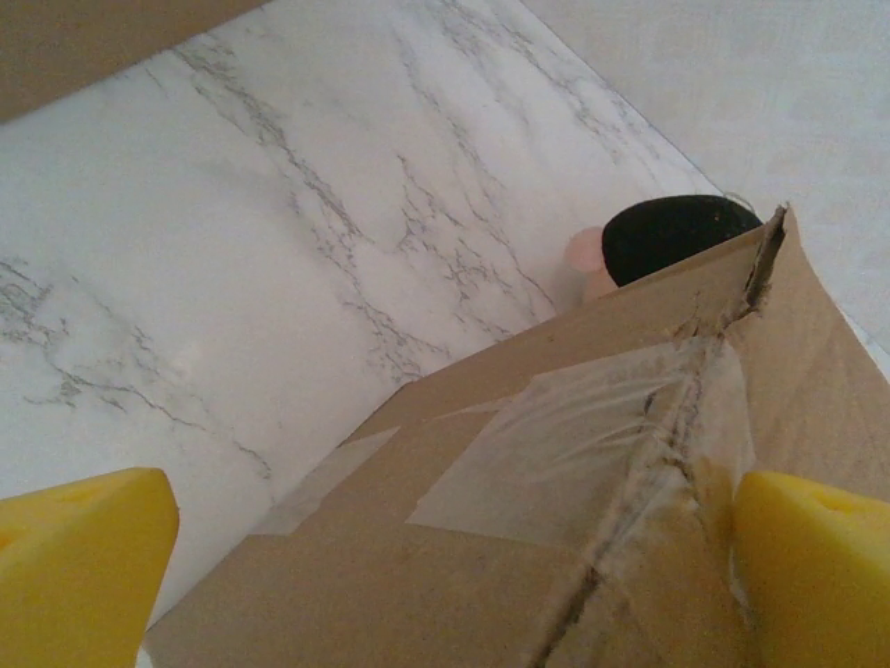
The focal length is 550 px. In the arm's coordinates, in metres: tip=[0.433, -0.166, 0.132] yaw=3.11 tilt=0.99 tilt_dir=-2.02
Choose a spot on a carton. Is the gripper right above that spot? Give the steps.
Carton: at (526, 511)
Going straight down, the gripper lands at: (422, 503)
Gap right in the image ≈ 0.005 m
Gap up in the image ≈ -0.002 m
Image right, in the arm's axes = (cos(yaw), sin(yaw)) = (cos(3.11), sin(3.11)) = (-1.000, 0.032)
Image up, in the arm's axes = (-sin(yaw), cos(yaw)) = (-0.032, -1.000)
Move = gap right * image right + gap up * image up = 0.005 * (-1.000, 0.032) + (-0.002) * (-0.032, -1.000) = (-0.005, 0.002) m
Target = tip + move = (0.433, -0.166) + (-0.005, 0.002) = (0.428, -0.164) m
Distance to move = sqrt((-0.005)^2 + 0.002^2) = 0.005 m
Lined up (within 0.02 m)? 0.005 < 0.02, so yes
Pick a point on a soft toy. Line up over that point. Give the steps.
Soft toy: at (657, 233)
Going straight down, the gripper lands at: (422, 503)
Gap right in the image ≈ 0.152 m
Gap up in the image ≈ 0.130 m
Image right, in the arm's axes = (cos(yaw), sin(yaw)) = (cos(3.11), sin(3.11)) = (-1.000, 0.032)
Image up, in the arm's axes = (-sin(yaw), cos(yaw)) = (-0.032, -1.000)
Move = gap right * image right + gap up * image up = 0.152 * (-1.000, 0.032) + 0.130 * (-0.032, -1.000) = (-0.156, -0.125) m
Target = tip + move = (0.433, -0.166) + (-0.156, -0.125) = (0.277, -0.291) m
Distance to move = sqrt((-0.156)^2 + (-0.125)^2) = 0.200 m
Lined up before the move (within 0.02 m)? 0.200 >= 0.02, so no
